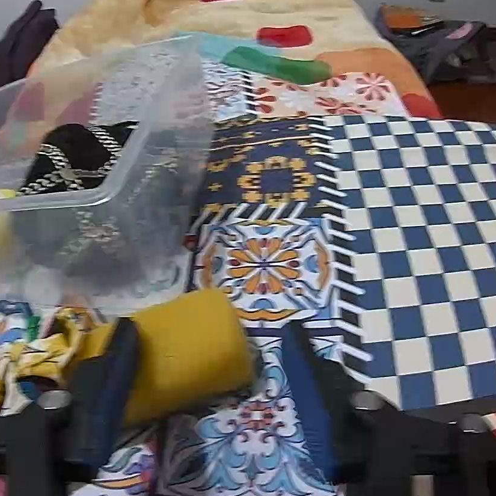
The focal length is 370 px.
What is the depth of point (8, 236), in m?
0.133
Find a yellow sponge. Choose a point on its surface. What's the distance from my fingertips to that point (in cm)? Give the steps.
Where the fingertips would meet: at (210, 342), depth ≈ 12.9 cm
Yellow sponge: at (195, 355), depth ≈ 11.1 cm
Ahead = object depth − fingertip depth = 11.1 − 12.9 = -1.8 cm
Right of the fingertips ≈ -0.5 cm
Down from the fingertips ≈ -0.1 cm
Straight-line distance = √(ahead² + right² + down²) = √((-1.8)² + (-0.5)² + (-0.1)²) = 1.9 cm
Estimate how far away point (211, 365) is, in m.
0.111
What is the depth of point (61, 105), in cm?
26.8
